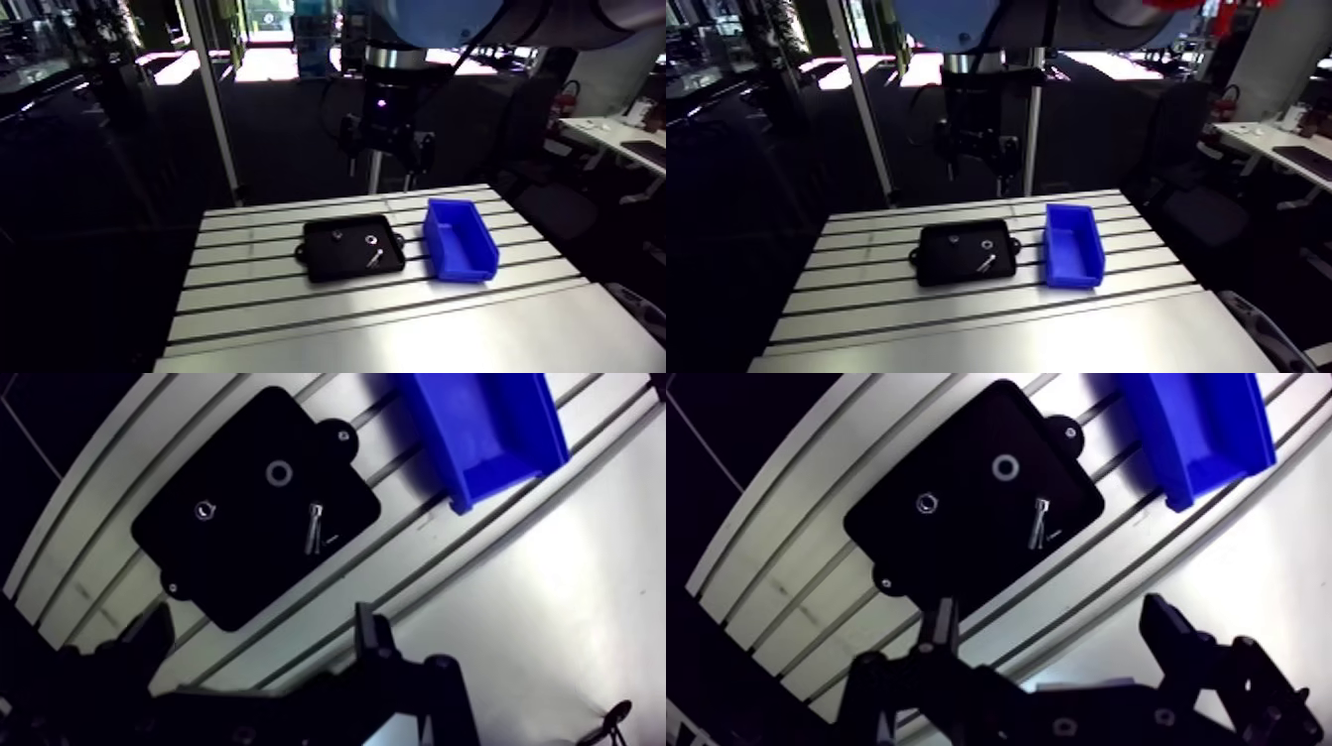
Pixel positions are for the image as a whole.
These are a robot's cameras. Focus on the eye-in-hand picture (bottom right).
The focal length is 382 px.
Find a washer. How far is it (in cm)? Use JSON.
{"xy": [1006, 466], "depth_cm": 32.6}
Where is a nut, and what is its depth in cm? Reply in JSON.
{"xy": [926, 502], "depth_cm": 33.3}
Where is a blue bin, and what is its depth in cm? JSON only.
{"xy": [1191, 424], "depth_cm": 31.2}
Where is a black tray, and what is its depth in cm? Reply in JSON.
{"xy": [963, 556], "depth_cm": 35.3}
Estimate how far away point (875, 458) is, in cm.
32.7
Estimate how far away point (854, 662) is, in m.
0.116
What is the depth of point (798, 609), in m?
0.387
